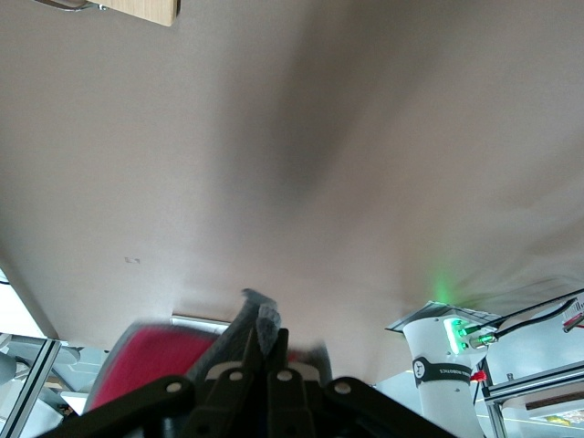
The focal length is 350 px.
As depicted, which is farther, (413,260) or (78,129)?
(413,260)

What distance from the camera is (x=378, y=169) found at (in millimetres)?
479

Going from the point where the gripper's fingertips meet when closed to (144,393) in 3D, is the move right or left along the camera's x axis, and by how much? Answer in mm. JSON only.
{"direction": "left", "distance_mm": 34}

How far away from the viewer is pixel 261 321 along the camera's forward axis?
0.145 metres

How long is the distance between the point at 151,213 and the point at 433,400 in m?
0.688

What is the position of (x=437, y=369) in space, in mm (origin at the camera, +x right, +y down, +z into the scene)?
(315, 327, 772)

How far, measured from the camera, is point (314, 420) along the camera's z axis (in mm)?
106

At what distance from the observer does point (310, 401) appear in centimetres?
11.0

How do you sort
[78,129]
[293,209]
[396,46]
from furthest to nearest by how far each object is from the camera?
[293,209]
[78,129]
[396,46]

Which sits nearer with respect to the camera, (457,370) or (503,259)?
(503,259)

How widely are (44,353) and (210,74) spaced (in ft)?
4.688

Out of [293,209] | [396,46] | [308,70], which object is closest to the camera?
[396,46]

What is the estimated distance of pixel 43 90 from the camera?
0.411 m

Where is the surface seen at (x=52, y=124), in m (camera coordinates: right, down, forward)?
(-0.311, -0.123, 0.449)

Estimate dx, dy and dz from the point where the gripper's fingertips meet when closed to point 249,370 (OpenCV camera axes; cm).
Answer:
(-0.5, -0.8, -4.2)

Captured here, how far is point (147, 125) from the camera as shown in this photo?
44.2 centimetres

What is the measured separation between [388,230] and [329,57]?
312 millimetres

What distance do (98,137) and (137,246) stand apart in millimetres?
264

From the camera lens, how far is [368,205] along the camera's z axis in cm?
53.9

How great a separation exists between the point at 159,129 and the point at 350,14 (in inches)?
10.44

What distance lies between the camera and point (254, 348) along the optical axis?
0.138 meters

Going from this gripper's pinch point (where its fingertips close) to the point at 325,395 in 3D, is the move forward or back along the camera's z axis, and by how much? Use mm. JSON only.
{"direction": "back", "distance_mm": 56}

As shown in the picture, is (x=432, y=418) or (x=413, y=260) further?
(x=432, y=418)

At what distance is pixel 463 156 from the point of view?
0.454 metres

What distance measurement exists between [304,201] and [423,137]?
193 mm

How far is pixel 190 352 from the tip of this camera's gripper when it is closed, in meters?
0.039

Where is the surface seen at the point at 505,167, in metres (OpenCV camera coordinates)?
(0.279, -0.070, 0.464)
